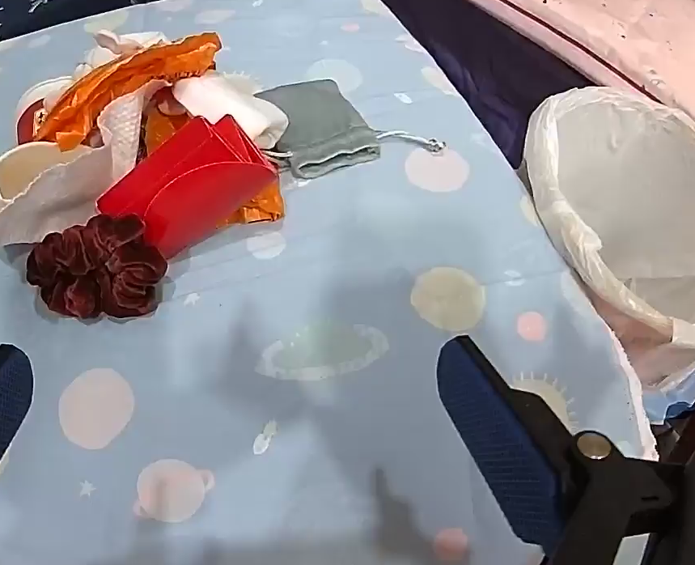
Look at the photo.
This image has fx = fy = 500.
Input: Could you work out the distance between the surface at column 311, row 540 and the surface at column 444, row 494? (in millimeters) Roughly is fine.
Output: About 71 mm.
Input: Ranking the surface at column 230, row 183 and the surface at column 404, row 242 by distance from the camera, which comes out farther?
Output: The surface at column 404, row 242.
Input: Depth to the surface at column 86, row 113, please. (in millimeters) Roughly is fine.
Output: About 247 mm.
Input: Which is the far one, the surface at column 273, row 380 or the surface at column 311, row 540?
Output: The surface at column 273, row 380.
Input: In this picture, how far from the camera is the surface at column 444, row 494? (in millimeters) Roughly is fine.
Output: About 244 mm.
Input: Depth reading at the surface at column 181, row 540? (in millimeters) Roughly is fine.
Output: About 217 mm.
